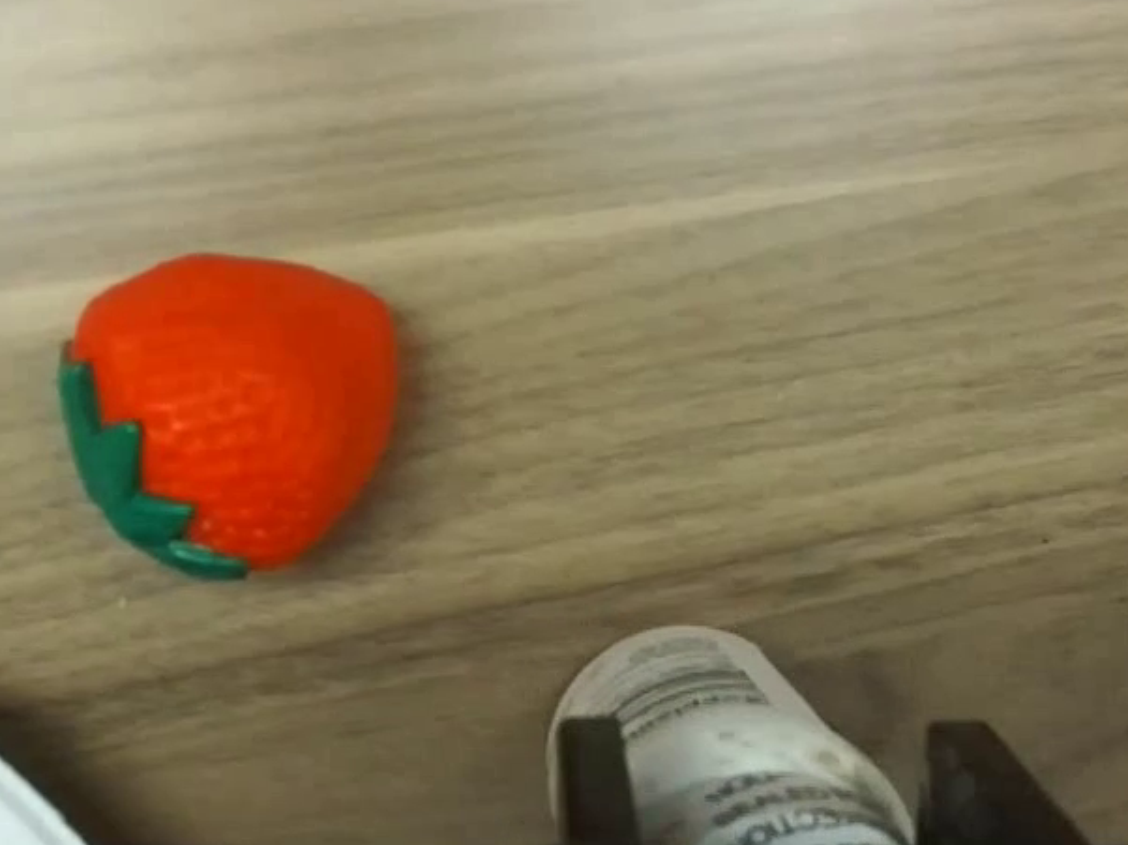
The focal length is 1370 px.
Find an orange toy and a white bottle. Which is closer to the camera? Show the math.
Orange toy: at (229, 366), depth ≈ 18.3 cm
White bottle: at (778, 830), depth ≈ 15.5 cm
Comparison: 15.5 < 18.3
Closer: white bottle
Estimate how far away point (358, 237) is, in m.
0.218
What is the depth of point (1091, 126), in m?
0.220
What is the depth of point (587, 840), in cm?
13.6
